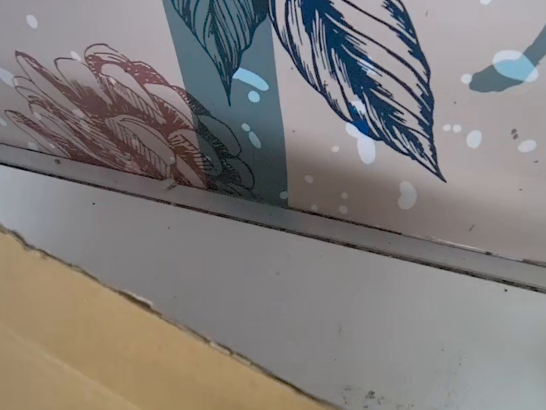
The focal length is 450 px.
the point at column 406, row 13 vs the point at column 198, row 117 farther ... point at column 198, row 117
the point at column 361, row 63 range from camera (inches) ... 13.0
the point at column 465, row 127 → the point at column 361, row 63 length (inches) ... 3.5
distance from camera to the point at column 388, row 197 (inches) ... 15.7
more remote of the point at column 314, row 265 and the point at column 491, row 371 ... point at column 314, row 265
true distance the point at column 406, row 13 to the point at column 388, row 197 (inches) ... 6.0
